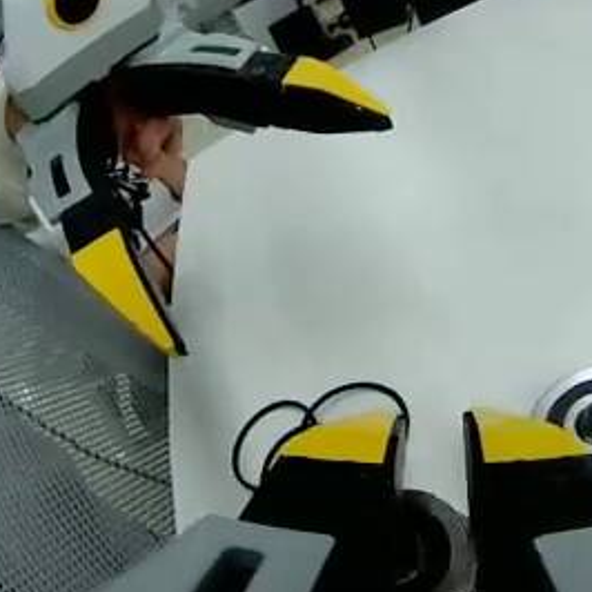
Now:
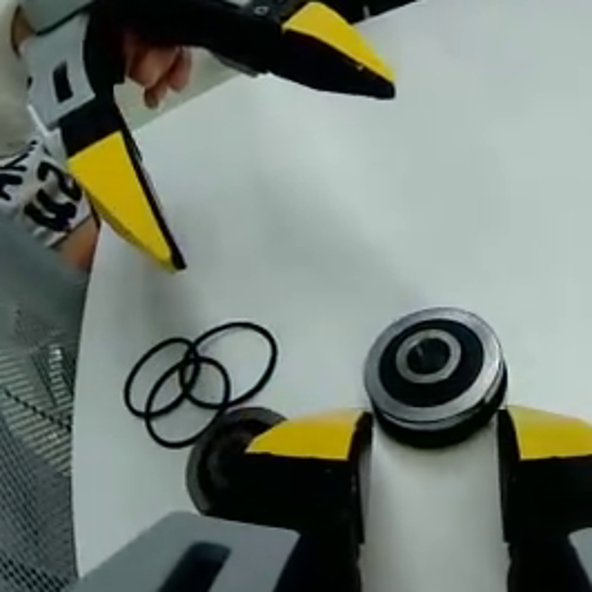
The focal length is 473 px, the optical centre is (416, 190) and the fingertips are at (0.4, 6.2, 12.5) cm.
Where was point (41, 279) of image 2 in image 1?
[116, 338]
